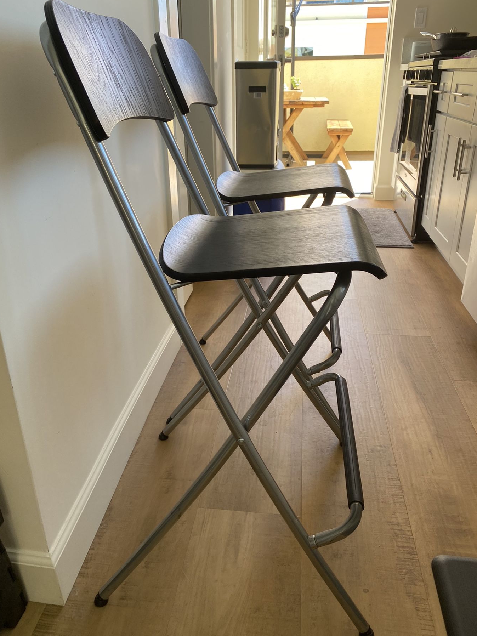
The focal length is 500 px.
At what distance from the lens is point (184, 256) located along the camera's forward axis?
78 centimetres

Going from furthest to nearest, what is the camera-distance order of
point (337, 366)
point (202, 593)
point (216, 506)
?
point (337, 366) > point (216, 506) > point (202, 593)

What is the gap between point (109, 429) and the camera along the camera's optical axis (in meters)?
1.10

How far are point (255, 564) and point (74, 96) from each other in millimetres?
852

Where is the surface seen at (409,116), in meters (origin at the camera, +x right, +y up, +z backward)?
(1.02, 1.20, -2.98)

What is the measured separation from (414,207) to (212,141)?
1.26 m

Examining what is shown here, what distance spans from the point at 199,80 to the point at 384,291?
1.23 meters

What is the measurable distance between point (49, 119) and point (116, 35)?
0.22 m

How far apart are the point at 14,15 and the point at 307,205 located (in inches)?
34.2

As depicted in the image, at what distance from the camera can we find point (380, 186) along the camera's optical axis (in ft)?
12.4

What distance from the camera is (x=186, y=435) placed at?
1307 millimetres

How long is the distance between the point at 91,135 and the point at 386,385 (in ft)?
3.74

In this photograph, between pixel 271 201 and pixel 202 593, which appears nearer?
pixel 202 593

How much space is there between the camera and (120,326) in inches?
45.7

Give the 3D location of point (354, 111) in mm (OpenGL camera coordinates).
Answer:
(1364, 2428, -5858)

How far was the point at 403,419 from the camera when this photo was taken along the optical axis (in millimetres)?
1352

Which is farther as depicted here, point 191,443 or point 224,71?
point 224,71

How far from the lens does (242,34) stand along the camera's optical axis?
329 centimetres

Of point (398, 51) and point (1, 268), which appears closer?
point (1, 268)

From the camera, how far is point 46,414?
81 cm

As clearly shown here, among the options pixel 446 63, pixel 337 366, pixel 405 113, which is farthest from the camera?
pixel 405 113

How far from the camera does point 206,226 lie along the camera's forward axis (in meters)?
0.95

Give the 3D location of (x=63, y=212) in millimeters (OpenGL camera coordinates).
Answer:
(-303, 183, -862)
